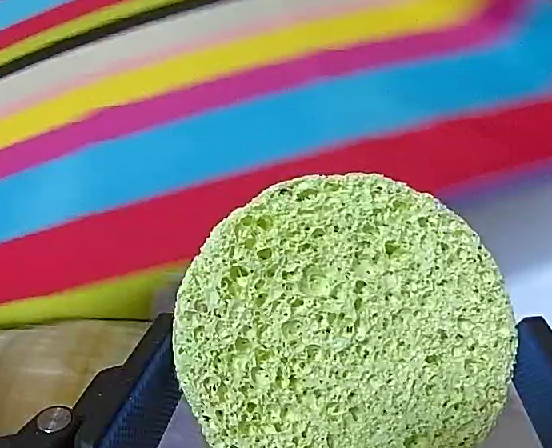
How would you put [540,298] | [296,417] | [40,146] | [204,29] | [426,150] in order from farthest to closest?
[204,29]
[40,146]
[540,298]
[426,150]
[296,417]

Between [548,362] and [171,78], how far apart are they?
1.104 ft

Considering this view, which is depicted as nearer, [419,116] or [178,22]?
[419,116]

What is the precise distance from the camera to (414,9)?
359 mm

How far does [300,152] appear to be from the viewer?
0.28 meters

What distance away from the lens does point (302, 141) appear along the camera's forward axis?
0.945 ft

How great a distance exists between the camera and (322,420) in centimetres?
9.4

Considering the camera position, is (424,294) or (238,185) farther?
(238,185)

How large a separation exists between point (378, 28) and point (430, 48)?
49 mm

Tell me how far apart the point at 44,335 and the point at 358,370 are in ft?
0.61

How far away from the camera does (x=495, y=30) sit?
1.029 ft

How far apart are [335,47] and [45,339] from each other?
0.897 feet

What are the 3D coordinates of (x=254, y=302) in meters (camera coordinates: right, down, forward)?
(-0.005, 0.016, 0.102)

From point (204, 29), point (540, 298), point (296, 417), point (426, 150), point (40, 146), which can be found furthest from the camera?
point (204, 29)

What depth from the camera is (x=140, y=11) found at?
1.500ft

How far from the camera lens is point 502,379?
97 mm

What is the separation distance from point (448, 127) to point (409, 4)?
15.5cm

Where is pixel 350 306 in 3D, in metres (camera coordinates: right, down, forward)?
(0.015, 0.017, 0.100)

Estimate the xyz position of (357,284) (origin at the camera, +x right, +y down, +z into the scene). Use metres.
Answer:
(0.017, 0.013, 0.102)

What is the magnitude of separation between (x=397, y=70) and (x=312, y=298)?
0.25 meters

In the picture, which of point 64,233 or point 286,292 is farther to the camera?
point 64,233

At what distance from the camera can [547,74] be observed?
10.84 inches

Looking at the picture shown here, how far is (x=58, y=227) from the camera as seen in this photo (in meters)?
0.29
